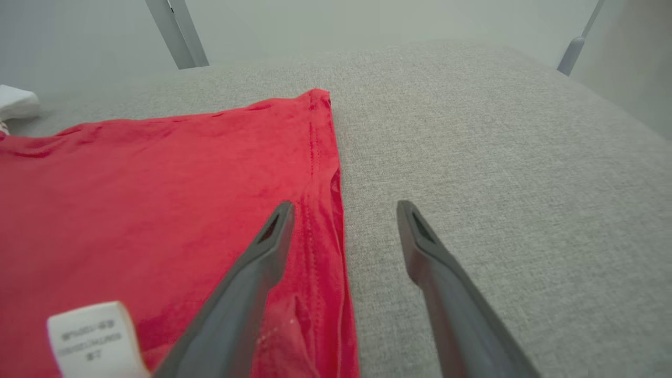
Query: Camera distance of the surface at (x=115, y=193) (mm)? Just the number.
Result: 151
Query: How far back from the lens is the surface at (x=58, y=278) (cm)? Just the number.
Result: 11.8
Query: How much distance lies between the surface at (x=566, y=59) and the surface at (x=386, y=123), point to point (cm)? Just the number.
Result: 84.3
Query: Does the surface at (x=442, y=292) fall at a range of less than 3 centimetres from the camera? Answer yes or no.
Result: no
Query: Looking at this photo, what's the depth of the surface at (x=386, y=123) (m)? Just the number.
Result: 0.194
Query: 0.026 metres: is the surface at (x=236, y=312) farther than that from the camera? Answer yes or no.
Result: yes
